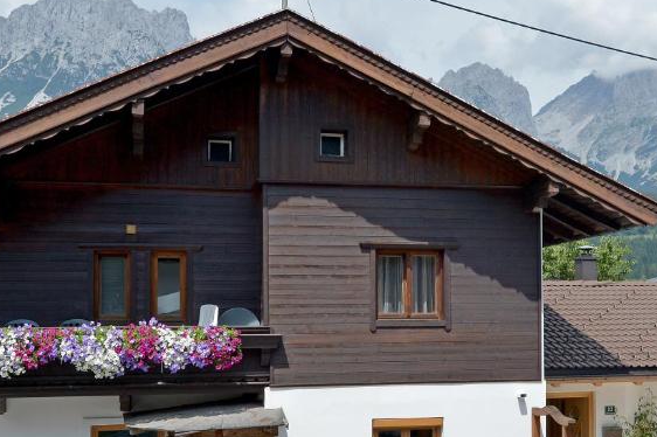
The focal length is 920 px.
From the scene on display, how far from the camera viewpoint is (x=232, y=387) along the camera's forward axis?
13864mm

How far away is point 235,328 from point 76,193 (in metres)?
3.28

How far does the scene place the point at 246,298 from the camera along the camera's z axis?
583 inches

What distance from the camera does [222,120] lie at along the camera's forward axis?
14839mm

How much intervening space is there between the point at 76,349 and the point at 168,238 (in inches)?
95.1

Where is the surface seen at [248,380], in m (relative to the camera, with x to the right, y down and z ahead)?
(-1.21, 2.45, 13.89)

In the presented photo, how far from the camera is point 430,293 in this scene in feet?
48.1

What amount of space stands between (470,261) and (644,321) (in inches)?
244

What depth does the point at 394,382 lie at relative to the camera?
14.2 m

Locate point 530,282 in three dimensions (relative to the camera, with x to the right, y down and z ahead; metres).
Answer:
(3.30, 1.04, 14.78)

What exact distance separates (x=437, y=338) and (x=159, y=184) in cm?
498

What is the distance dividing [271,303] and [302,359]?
98 cm

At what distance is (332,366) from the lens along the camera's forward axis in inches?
556

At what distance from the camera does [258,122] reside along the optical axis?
14.6 metres

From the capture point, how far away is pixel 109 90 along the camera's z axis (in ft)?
45.4

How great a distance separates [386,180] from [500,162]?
1940 millimetres

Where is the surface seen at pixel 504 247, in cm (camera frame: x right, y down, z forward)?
(287, 46, 1478)

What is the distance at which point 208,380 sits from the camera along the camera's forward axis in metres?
13.7
